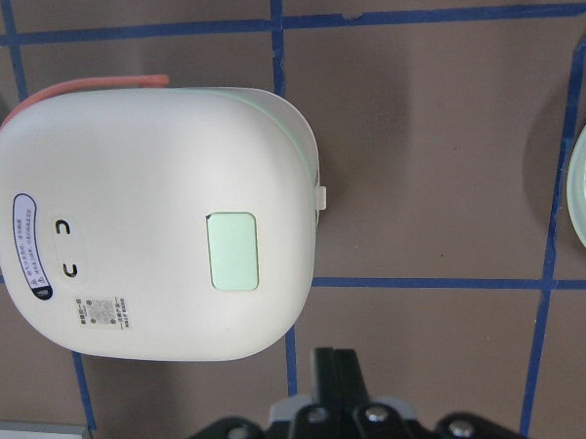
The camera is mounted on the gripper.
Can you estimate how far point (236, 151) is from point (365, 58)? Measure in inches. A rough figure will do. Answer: about 8 in
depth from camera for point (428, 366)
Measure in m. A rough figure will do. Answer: about 0.46 m
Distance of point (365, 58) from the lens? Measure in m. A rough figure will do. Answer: about 0.38 m
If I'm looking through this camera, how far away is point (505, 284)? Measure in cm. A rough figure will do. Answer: about 43 cm
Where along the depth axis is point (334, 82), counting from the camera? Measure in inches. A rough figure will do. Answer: about 15 in
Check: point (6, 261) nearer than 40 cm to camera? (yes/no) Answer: yes
